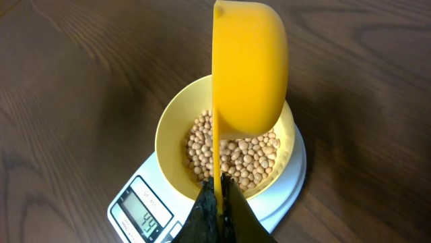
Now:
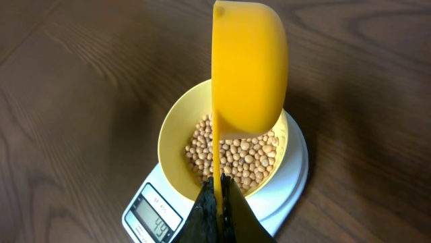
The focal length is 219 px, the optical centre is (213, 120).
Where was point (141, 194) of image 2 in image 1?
[129, 186]
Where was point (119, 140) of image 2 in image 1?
[108, 128]
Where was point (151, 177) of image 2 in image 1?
[141, 170]
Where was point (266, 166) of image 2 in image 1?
[265, 168]
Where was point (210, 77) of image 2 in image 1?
[210, 72]
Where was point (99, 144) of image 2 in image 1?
[86, 130]
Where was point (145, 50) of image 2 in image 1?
[143, 36]
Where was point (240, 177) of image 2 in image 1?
[237, 177]
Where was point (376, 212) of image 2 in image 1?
[367, 220]
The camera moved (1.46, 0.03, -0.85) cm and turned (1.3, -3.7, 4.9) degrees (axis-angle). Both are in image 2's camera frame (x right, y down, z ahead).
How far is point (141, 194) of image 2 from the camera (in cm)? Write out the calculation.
Match in image 1: (129, 186)
Lens distortion: small
With the camera's turn undone = (129, 186) rotated by (-1.3, 3.7, -4.9) degrees = (150, 196)
Parallax in x = 150 - 141 = 9 px, too small to triangulate
Depth ≈ 26.7 cm
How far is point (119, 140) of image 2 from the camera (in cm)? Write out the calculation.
Match in image 1: (108, 128)
Lens distortion: small
With the camera's turn undone = (108, 128) rotated by (-1.3, 3.7, -4.9) degrees = (126, 141)
Parallax in x = 126 - 119 = 7 px, too small to triangulate
Depth ≈ 34.5 cm
